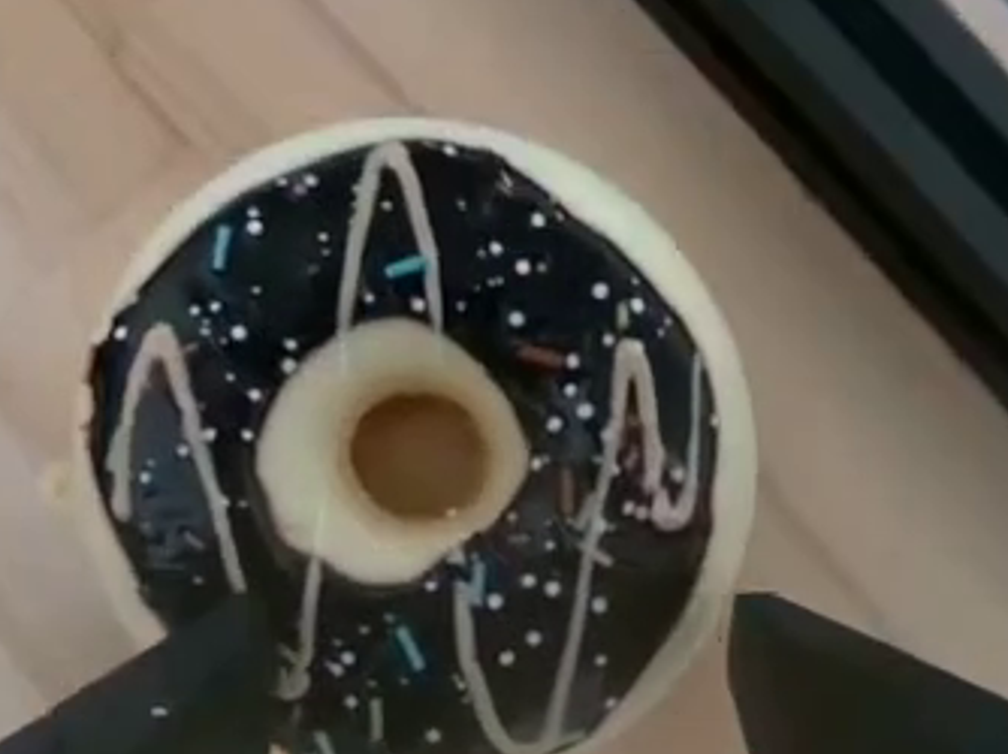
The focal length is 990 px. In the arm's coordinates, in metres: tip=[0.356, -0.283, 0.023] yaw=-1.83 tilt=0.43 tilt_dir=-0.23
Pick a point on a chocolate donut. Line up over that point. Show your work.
Chocolate donut: at (417, 453)
Going straight down, the gripper lands at: (521, 638)
Gap right in the picture ~ -0.012 m
Gap up in the picture ~ 0.021 m
Picture right, in the arm's axes = (cos(yaw), sin(yaw)) = (cos(-1.83), sin(-1.83)) = (-0.256, -0.967)
Picture up, in the arm's axes = (-sin(yaw), cos(yaw)) = (0.967, -0.256)
Move = gap right * picture right + gap up * picture up = -0.012 * (-0.256, -0.967) + 0.021 * (0.967, -0.256) = (0.023, 0.006) m
New position = tip + move = (0.356, -0.283) + (0.023, 0.006) = (0.379, -0.277) m
Length of the move = sqrt(0.023**2 + 0.006**2) = 0.024 m
Lined up to begin with (within 0.02 m)? 0.024 >= 0.02, so no
